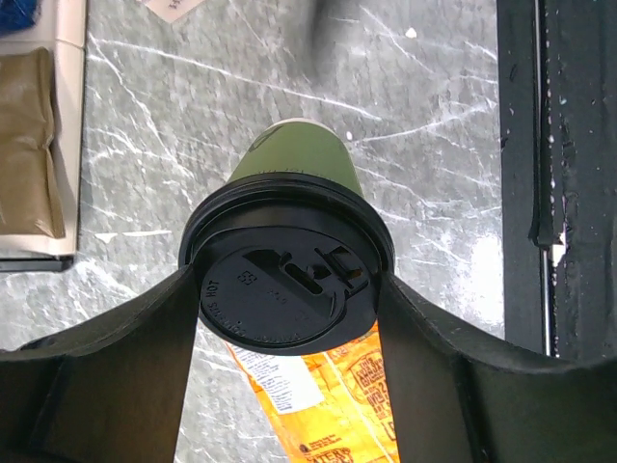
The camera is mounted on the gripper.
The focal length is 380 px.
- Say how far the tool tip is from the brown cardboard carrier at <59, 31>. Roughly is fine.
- 42 centimetres
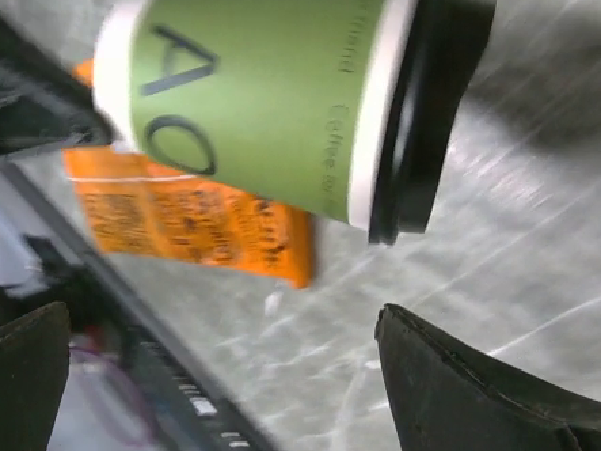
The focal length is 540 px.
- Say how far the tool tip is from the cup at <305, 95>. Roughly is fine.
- 6 centimetres
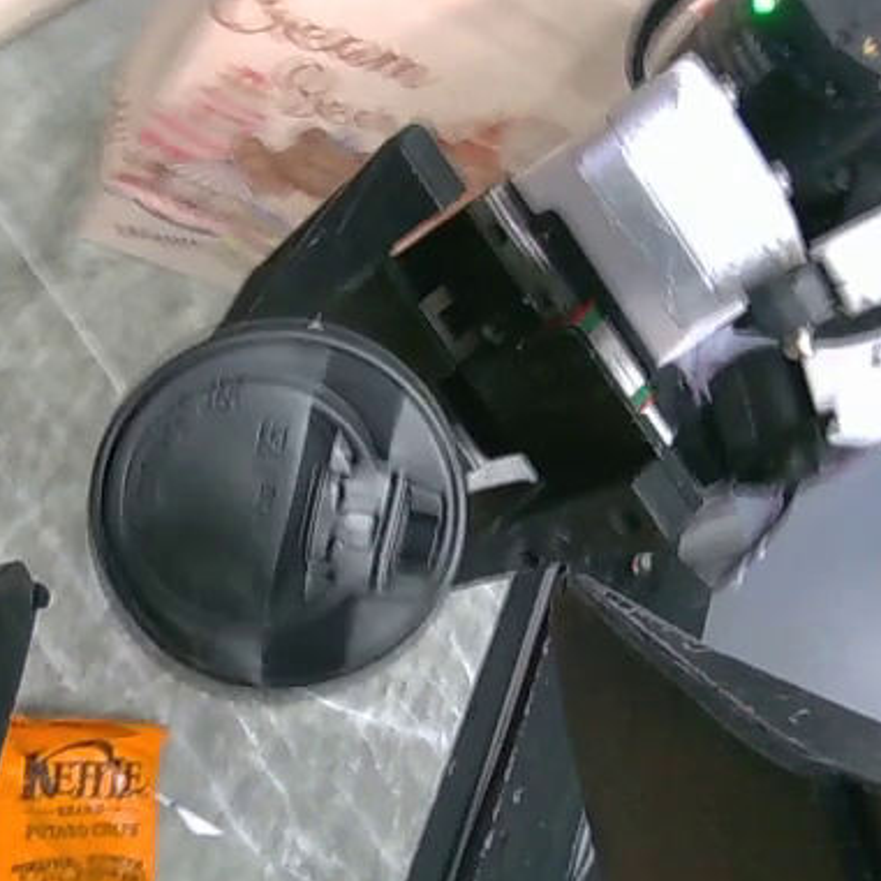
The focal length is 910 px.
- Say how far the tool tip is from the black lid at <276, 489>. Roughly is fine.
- 6 centimetres
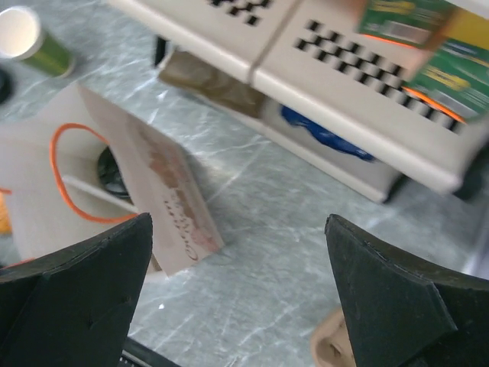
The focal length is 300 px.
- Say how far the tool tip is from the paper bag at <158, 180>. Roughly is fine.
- 23 centimetres
